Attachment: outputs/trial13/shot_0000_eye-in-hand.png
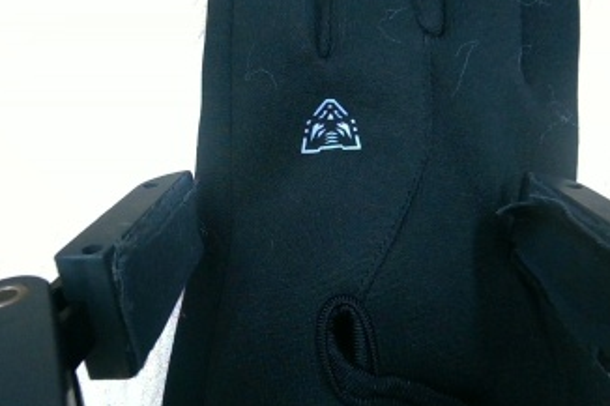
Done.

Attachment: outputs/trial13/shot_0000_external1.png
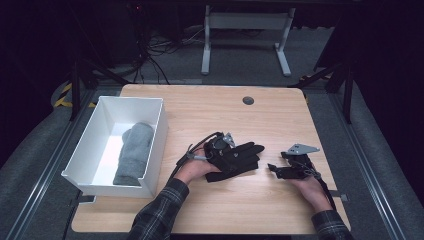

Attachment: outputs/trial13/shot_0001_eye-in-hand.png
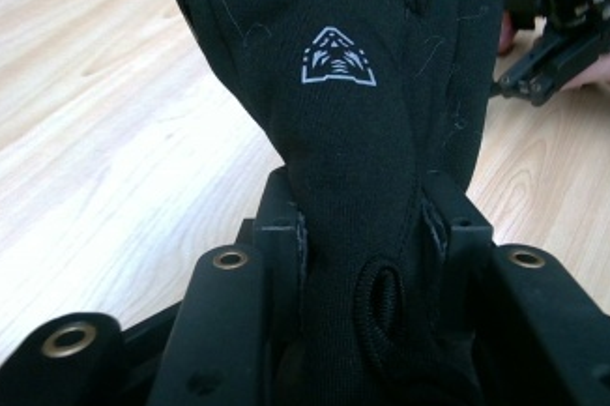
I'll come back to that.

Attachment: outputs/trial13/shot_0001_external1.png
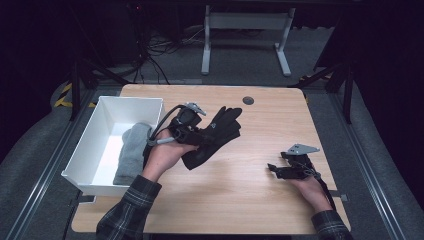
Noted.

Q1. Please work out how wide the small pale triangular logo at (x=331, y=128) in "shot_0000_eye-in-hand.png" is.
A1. 1.3 cm

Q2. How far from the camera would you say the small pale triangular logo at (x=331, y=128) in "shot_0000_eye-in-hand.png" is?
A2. 10.4 cm

